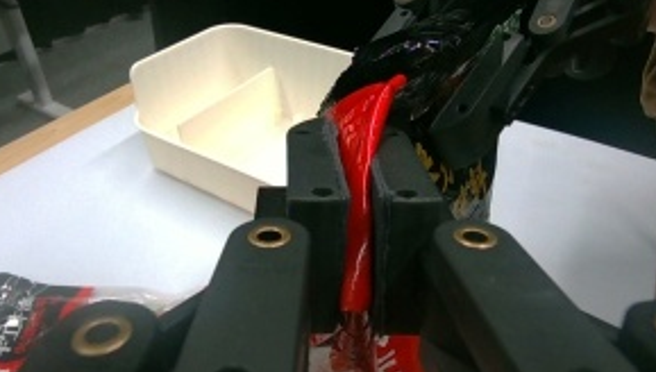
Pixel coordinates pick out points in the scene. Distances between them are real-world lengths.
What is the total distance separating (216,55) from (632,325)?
46.2 cm

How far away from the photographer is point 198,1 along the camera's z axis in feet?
4.760

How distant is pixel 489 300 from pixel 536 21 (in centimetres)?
11.3

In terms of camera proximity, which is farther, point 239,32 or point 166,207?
point 239,32

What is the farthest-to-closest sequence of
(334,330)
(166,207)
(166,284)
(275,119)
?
(275,119)
(166,207)
(166,284)
(334,330)

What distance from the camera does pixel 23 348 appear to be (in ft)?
0.931

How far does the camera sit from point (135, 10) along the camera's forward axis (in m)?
2.529

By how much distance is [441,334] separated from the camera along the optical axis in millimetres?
80

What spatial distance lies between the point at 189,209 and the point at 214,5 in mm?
1183

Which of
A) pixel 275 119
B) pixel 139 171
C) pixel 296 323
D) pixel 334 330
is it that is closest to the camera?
pixel 296 323

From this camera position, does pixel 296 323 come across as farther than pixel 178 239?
No

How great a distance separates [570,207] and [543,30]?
30.7cm

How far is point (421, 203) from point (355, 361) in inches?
1.58

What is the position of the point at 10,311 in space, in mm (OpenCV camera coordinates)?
(-202, 80, 305)

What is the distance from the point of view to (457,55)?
5.85 inches

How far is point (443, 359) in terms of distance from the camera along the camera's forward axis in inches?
3.14

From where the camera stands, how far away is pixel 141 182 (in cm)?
42.9

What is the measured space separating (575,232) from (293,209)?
0.365 m

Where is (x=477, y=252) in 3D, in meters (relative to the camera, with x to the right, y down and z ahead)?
(0.022, 0.010, 0.075)

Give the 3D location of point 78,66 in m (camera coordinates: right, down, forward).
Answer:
(-1.077, -0.514, 2.077)

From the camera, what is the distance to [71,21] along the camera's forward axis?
7.465 feet

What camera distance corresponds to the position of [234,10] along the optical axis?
4.588 ft
